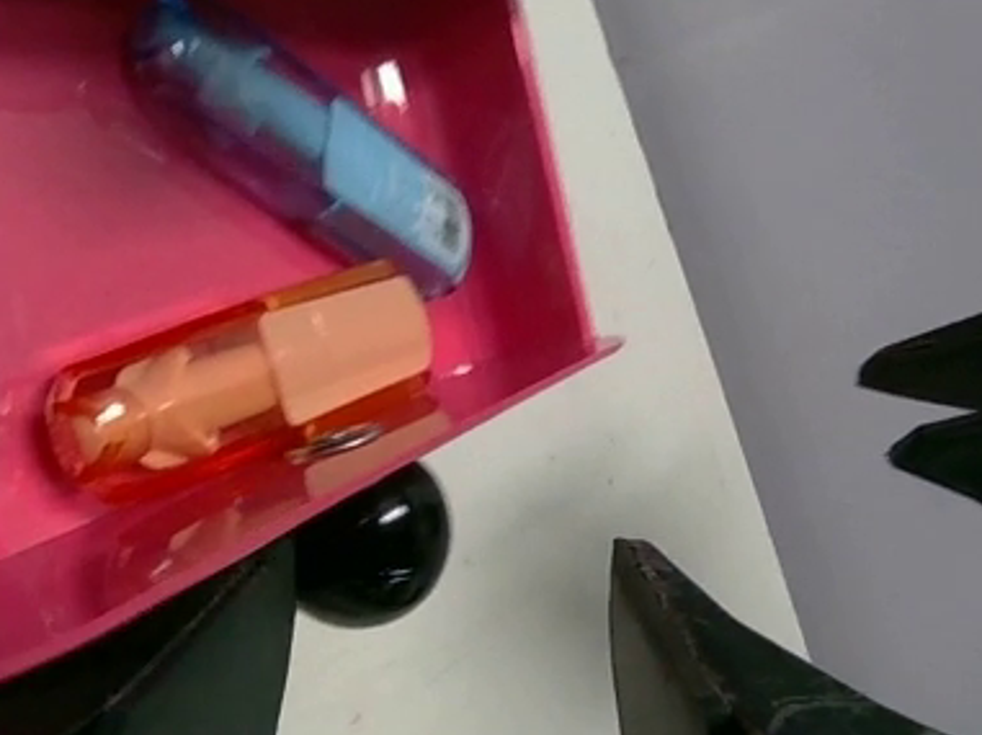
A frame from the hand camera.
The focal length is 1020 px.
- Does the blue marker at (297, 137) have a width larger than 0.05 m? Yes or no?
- no
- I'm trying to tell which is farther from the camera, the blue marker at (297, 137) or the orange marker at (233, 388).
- the blue marker
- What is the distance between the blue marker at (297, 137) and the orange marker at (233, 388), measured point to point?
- 5.2 cm
